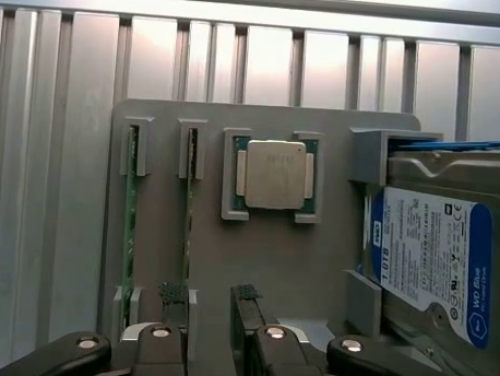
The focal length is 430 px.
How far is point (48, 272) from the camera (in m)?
0.286
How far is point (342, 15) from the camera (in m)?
0.299
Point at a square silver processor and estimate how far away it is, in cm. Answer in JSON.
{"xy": [274, 178], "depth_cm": 27.2}
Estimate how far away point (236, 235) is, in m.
0.283
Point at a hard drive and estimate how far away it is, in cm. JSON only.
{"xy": [452, 230], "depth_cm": 19.3}
